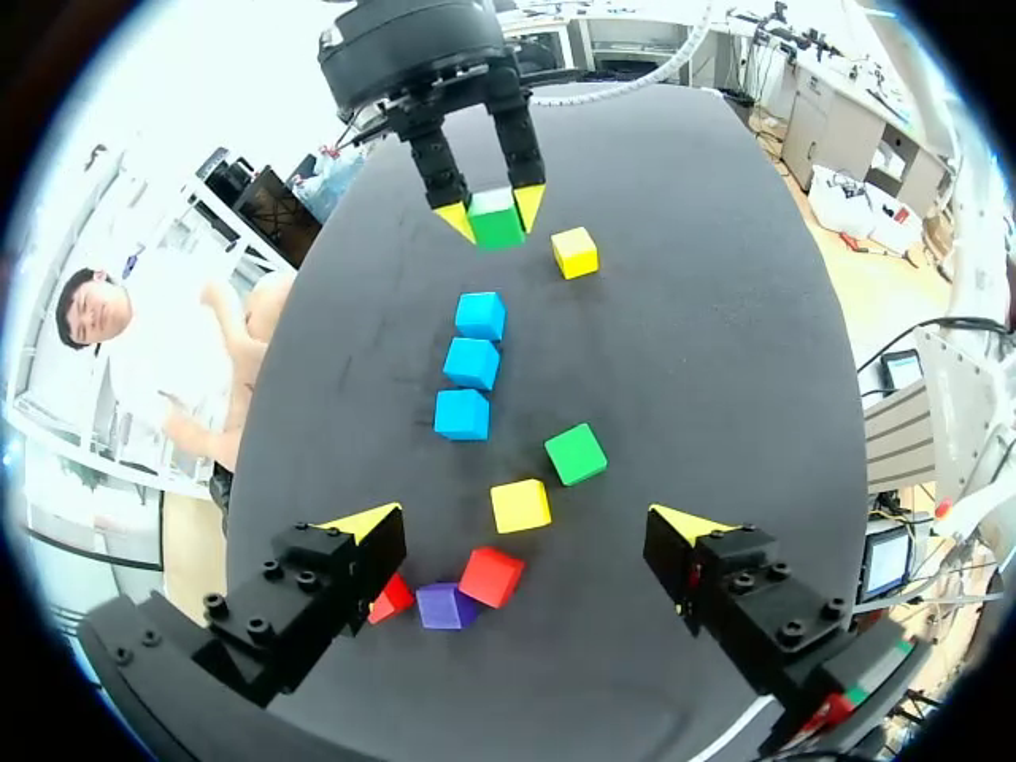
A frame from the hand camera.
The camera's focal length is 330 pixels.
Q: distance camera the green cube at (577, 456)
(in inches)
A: 7.9 in
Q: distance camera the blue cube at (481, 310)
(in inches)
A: 10.0 in
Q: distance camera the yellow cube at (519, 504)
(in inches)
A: 7.8 in
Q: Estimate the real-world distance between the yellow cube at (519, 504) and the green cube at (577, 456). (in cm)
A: 4.6 cm
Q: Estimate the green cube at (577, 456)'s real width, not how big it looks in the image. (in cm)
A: 3.0 cm
